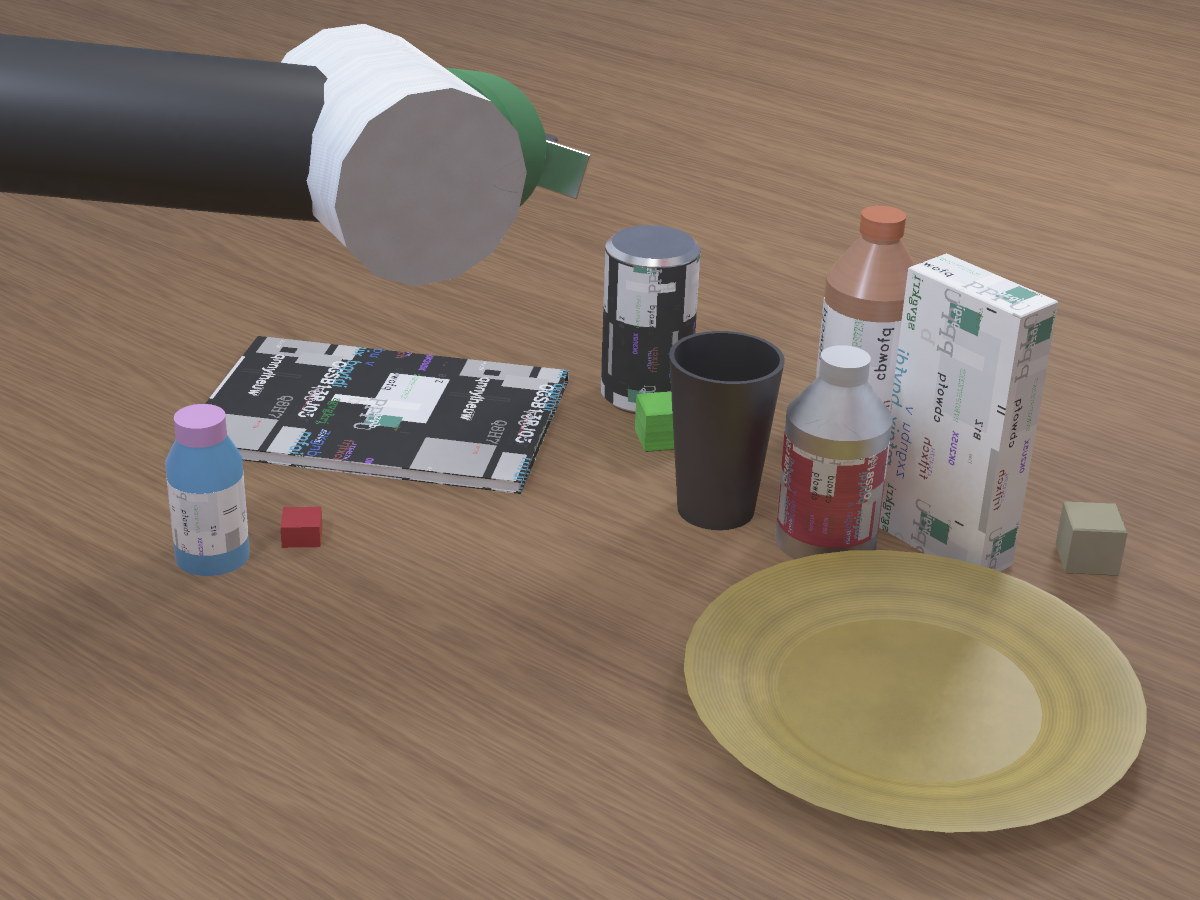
the book seen at (x=389, y=413) to the cube seen at (x=1091, y=538) dist - 48.1cm
depth reading for the cube seen at (x=1091, y=538) - 112.0cm
depth offset the book seen at (x=389, y=413) relative to the bottle seen at (x=833, y=460) - 17.4cm
the cup seen at (x=722, y=423) to the bottle seen at (x=833, y=460) dist - 7.3cm
